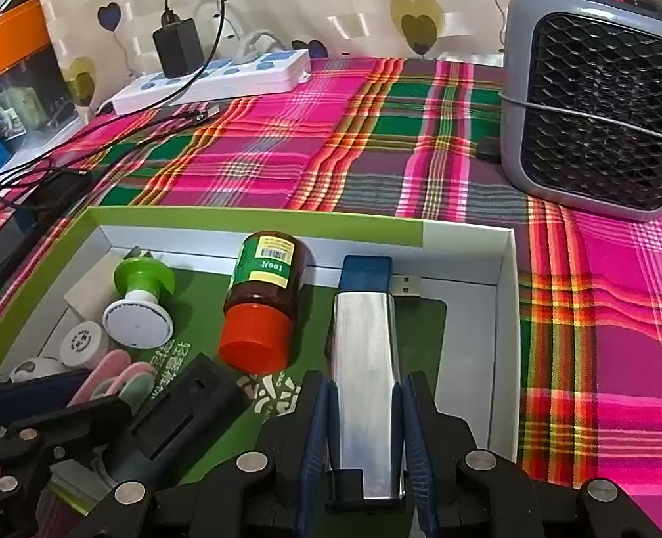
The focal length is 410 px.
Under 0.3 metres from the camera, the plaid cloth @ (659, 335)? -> yes
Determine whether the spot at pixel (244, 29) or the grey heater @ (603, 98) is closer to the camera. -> the grey heater @ (603, 98)
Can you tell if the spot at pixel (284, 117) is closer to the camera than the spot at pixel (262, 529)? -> no
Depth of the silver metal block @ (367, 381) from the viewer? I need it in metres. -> 0.118 metres
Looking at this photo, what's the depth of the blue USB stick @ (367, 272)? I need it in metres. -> 0.171 metres
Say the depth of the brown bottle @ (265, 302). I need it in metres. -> 0.152 metres
